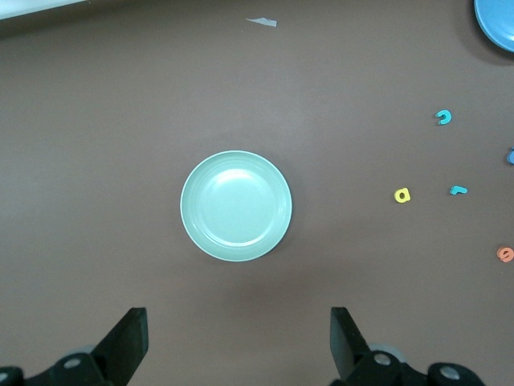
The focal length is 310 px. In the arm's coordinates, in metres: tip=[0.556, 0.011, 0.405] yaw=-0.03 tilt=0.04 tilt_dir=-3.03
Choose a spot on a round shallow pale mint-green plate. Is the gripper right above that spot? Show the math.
Round shallow pale mint-green plate: pixel (236, 204)
Where the gripper would land: (263, 209)
Offset right in the picture ≈ -0.049 m
Offset up in the picture ≈ 0.011 m
Picture right, in the arm's axes = (cos(yaw), sin(yaw)) = (cos(-0.03), sin(-0.03)) = (1.000, -0.030)
Picture up, in the arm's axes = (-sin(yaw), cos(yaw)) = (0.030, 1.000)
Move = offset right × picture right + offset up × picture up = -0.049 × (1.000, -0.030) + 0.011 × (0.030, 1.000) = (-0.049, 0.012) m
Goal = tip + move = (0.556, 0.011) + (-0.049, 0.012) = (0.507, 0.023) m
Length of the move = √((-0.049)² + 0.012²) = 0.050 m
Lined up (within 0.02 m)? 0.050 ≥ 0.02, so no
